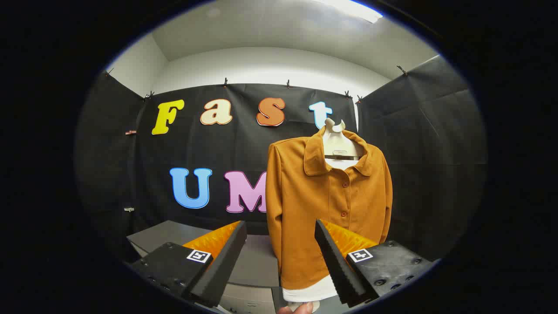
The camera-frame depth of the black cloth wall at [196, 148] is 0.858 m.
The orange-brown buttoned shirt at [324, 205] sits 0.390 m from the camera.
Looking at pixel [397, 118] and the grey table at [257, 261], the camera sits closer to the grey table at [257, 261].
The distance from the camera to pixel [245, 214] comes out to 0.890 m.
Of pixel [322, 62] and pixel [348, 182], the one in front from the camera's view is pixel [348, 182].
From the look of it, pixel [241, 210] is 0.885 m from the camera.
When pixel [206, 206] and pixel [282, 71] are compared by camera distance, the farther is pixel [282, 71].
